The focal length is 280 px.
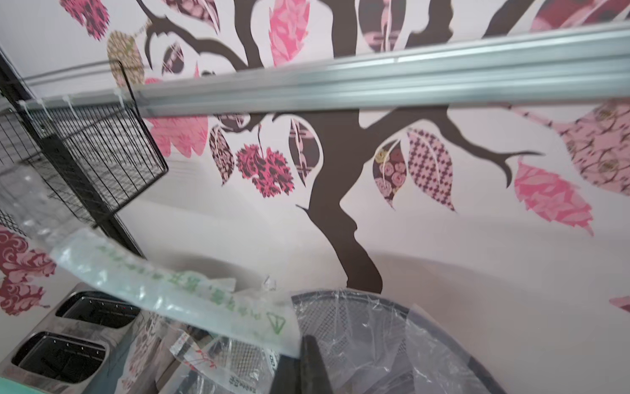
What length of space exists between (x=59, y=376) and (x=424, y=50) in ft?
1.574

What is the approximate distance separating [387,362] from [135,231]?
2.054ft

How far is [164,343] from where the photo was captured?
0.347 metres

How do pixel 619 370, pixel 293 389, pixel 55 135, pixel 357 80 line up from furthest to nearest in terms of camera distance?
pixel 55 135 → pixel 619 370 → pixel 357 80 → pixel 293 389

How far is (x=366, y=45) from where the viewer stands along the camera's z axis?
22.4 cm

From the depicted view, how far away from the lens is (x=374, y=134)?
0.271 m

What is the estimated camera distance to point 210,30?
0.271m

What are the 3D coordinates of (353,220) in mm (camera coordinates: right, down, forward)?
(45, 26, 347)

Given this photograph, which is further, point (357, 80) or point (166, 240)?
point (166, 240)

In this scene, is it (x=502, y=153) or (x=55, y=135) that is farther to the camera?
(x=55, y=135)

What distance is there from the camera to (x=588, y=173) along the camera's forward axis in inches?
8.67

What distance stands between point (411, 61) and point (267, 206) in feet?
0.848

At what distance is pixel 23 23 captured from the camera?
0.380 metres

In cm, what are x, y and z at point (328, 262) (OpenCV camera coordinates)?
(1.9, 8.7, 41.0)

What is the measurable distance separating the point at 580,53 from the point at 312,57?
0.175 meters

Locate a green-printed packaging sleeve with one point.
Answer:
[169, 292]

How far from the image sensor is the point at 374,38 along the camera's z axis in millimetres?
220

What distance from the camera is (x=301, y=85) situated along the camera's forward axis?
0.236 metres
